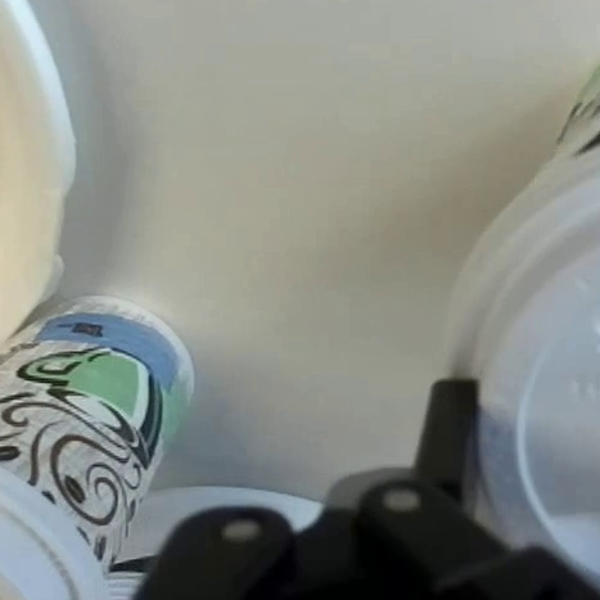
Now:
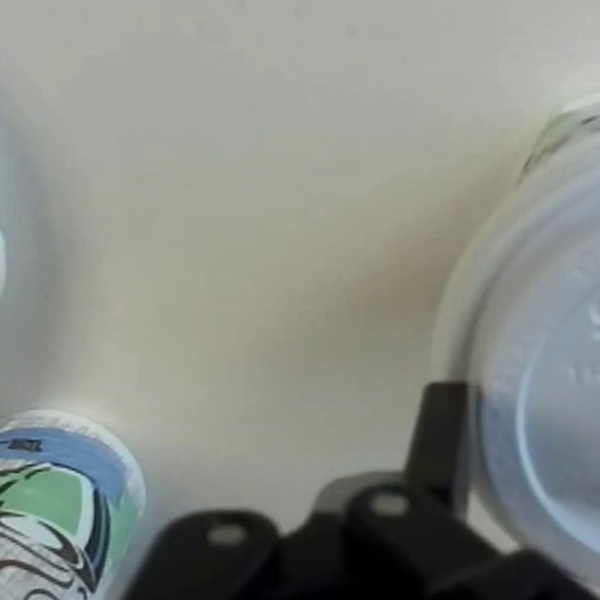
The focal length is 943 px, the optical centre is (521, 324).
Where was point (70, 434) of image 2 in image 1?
[127, 322]
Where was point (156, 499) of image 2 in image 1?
[203, 387]
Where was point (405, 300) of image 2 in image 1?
[446, 221]
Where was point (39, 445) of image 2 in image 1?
[100, 330]
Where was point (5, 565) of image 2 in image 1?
[71, 440]
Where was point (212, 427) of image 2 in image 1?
[258, 325]
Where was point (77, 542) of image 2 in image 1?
[133, 423]
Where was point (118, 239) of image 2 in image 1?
[180, 143]
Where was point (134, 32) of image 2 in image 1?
out of view
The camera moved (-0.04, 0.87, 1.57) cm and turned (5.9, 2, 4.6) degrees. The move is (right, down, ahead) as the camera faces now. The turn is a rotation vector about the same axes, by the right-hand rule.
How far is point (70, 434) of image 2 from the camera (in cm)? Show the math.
In image 1: (127, 322)
Lens distortion: small
With the camera's turn undone = (127, 322) rotated by (-5.9, -2, -4.6) degrees = (90, 454)
Disparity in x = 90 - 70 = 20 px
Pixels from centre = 90 - 521 = -431 px
Depth = (focal length * move right - pixels from centre * move ahead) / disparity = (943 * (-0.04) - (-431) * 1.57) / 20 = (-37.72 - (-676.67)) / 20 = 638.95 / 20 = 31.9 cm
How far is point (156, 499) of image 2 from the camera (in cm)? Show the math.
In image 1: (203, 387)
Lens distortion: small
With the camera's turn undone = (203, 387) rotated by (-5.9, -2, -4.6) degrees = (171, 514)
Disparity in x = 171 - 156 = 15 px
Pixels from centre = 171 - 521 = -350 px
Depth = (focal length * move right - pixels from centre * move ahead) / disparity = (943 * (-0.04) - (-350) * 1.57) / 15 = (-37.72 - (-549.5)) / 15 = 511.78 / 15 = 34.1 cm
